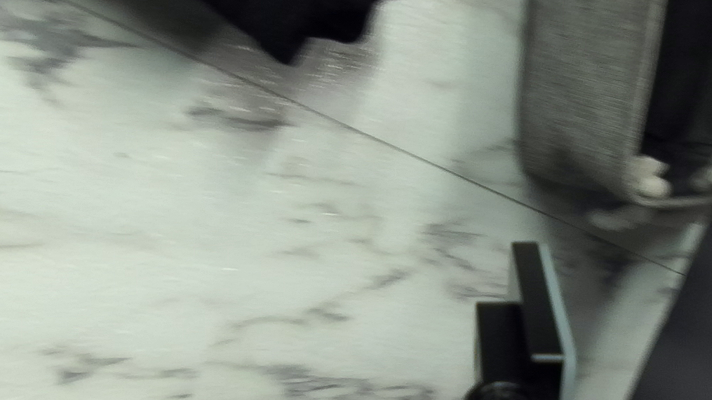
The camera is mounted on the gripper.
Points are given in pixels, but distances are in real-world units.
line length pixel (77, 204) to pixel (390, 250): 21.8 centimeters
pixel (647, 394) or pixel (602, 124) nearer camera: Pixel (602, 124)
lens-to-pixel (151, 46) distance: 44.8 centimeters
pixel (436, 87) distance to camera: 54.4 centimeters
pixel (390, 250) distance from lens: 55.6 centimeters
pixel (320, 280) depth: 53.4 centimeters
